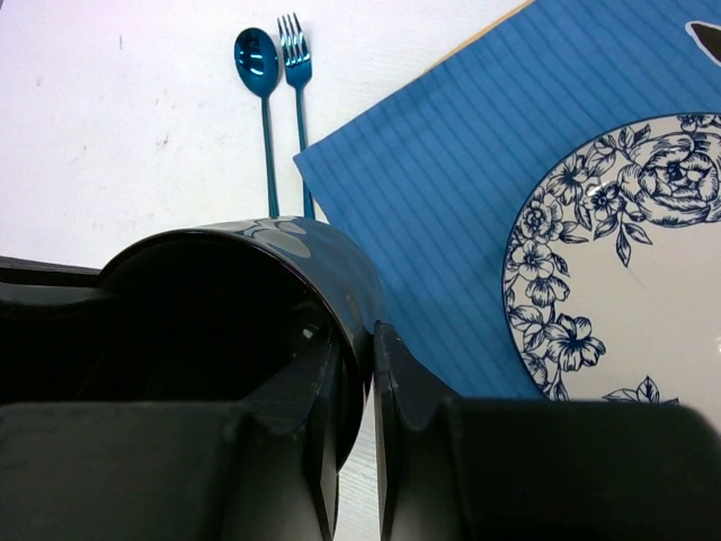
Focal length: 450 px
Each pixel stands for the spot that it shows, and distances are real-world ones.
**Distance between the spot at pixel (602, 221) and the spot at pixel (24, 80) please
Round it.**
approximately 23 inches

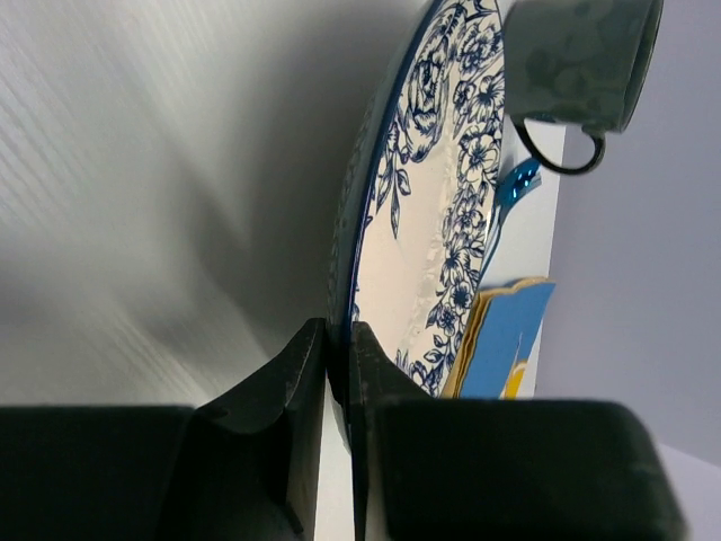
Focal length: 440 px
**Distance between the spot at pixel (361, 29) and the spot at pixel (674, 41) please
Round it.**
approximately 18 inches

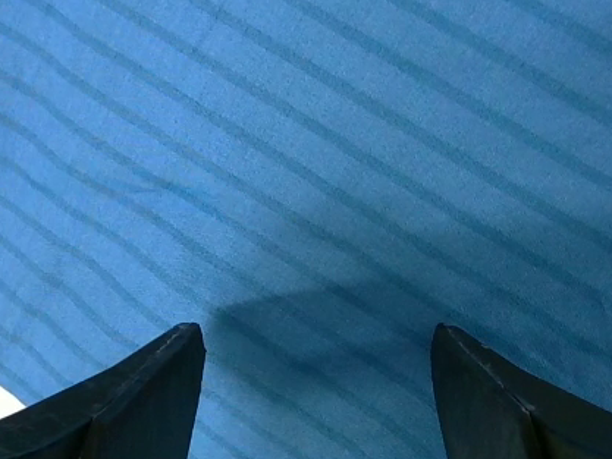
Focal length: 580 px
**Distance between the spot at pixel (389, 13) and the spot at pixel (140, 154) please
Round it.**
approximately 3 inches

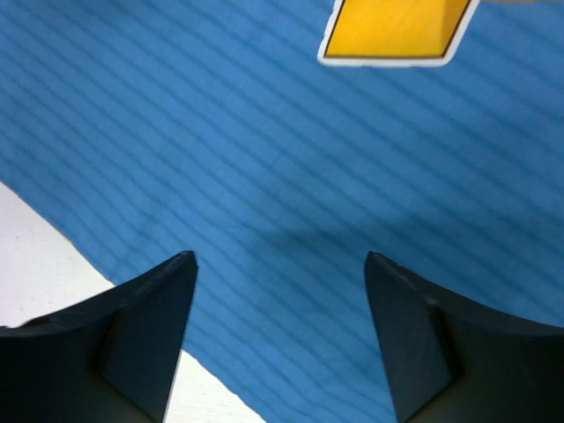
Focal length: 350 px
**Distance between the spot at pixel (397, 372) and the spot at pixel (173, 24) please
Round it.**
approximately 8 inches

